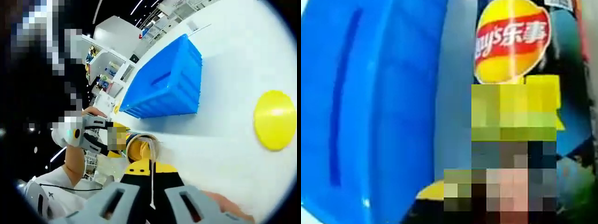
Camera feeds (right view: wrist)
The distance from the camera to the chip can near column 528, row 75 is 0.10 metres.
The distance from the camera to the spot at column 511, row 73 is 0.10 metres.
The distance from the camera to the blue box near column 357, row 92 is 0.25 metres.
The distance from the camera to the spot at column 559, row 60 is 0.09 metres.
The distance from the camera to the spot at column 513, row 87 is 0.10 metres.
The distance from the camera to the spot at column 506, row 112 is 0.10 metres.
